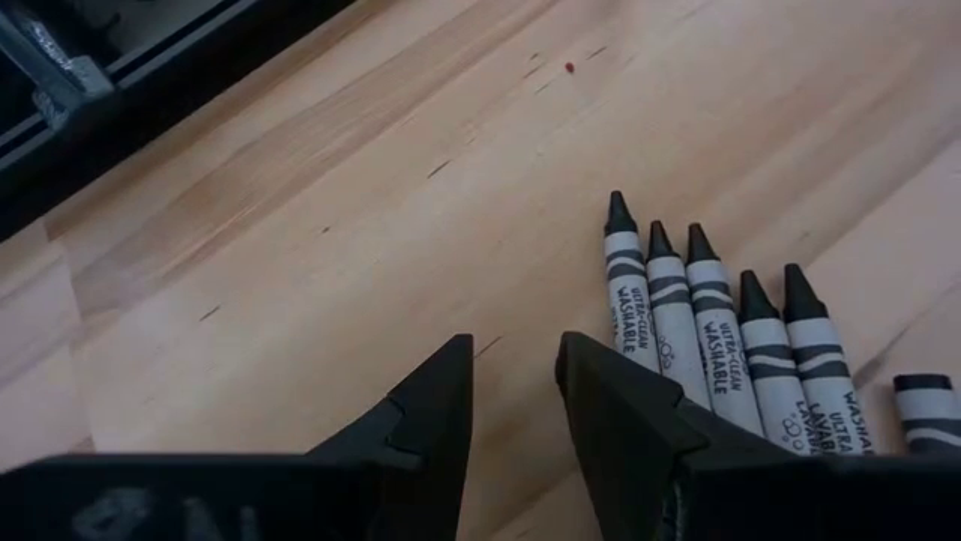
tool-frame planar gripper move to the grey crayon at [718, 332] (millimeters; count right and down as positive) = 40, -9
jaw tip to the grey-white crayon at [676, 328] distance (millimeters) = 33
